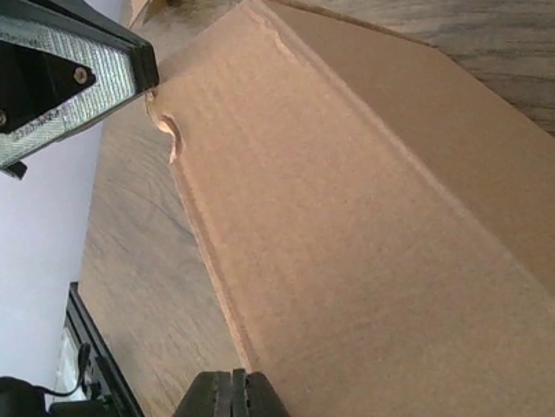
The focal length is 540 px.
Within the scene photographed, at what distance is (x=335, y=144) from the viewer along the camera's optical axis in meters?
0.129

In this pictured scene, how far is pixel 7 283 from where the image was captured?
732 millimetres

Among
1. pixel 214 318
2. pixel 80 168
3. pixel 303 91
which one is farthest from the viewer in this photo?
pixel 80 168

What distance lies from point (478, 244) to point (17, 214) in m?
0.732

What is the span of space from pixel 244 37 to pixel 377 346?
0.114m

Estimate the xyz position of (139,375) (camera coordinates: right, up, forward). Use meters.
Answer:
(-0.133, -0.160, 0.504)

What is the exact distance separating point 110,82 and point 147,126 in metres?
0.382

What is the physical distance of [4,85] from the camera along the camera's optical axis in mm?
190

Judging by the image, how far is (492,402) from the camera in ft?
0.280

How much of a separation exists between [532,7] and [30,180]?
2.210 feet

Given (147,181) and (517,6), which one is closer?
(517,6)

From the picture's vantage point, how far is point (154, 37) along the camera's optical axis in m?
0.551

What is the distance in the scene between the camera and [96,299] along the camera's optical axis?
25.47 inches

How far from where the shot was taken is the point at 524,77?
0.201 m

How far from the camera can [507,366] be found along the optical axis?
0.287 ft

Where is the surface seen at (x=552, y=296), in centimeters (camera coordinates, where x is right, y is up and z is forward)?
(4.5, -1.5, 9.3)

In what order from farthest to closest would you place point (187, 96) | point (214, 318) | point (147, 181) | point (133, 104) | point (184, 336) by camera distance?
point (133, 104) → point (147, 181) → point (184, 336) → point (214, 318) → point (187, 96)

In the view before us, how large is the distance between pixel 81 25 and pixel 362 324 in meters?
0.136

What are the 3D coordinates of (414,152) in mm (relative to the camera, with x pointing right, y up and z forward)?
(29, 12, 119)

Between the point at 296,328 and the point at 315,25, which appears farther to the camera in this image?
the point at 315,25

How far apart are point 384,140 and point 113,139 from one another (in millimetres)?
578

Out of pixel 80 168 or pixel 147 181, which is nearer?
pixel 147 181

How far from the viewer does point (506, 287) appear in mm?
95
